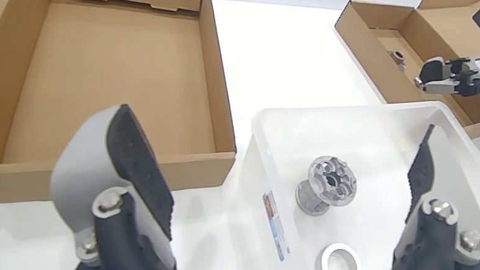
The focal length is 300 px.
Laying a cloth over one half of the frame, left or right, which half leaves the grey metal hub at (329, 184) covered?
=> right
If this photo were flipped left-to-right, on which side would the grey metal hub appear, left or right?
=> left
